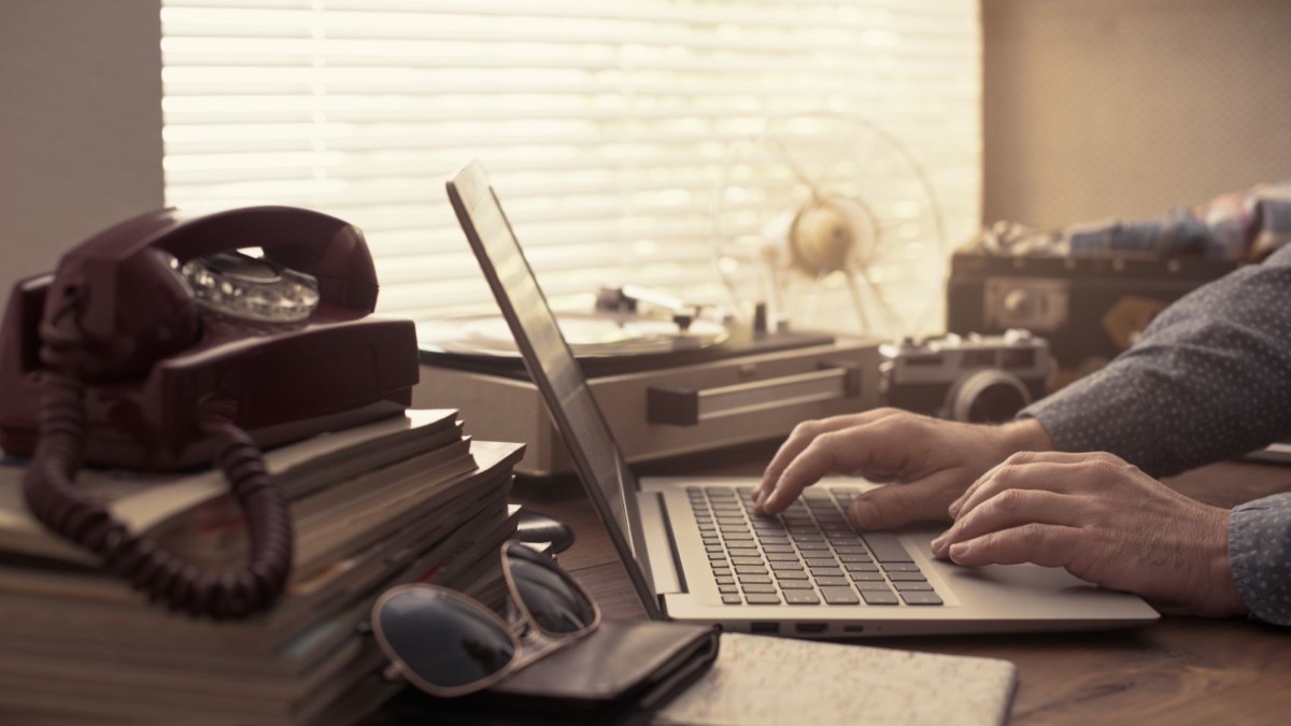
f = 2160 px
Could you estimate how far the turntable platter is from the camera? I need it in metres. Approximately 1.53 m
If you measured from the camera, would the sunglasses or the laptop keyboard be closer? The sunglasses
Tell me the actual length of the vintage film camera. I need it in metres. Approximately 0.13 m
